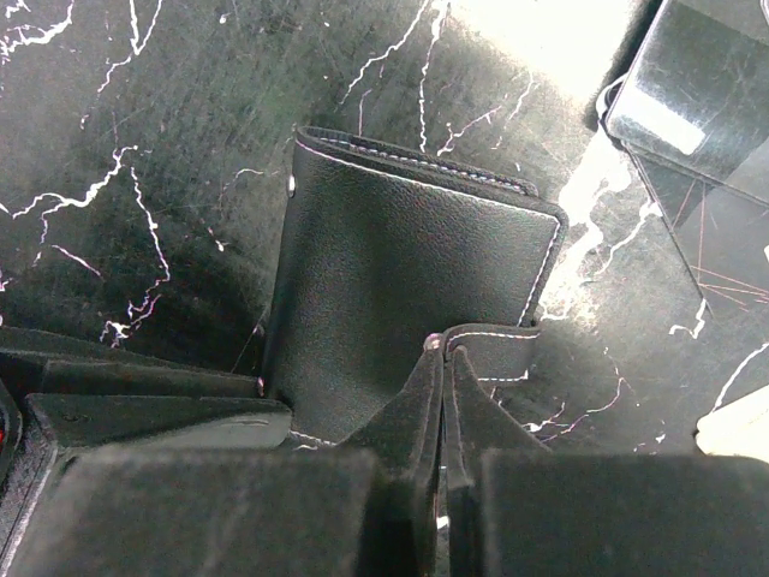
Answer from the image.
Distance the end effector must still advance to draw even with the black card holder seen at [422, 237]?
28 mm
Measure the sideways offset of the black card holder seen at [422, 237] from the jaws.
6 mm left
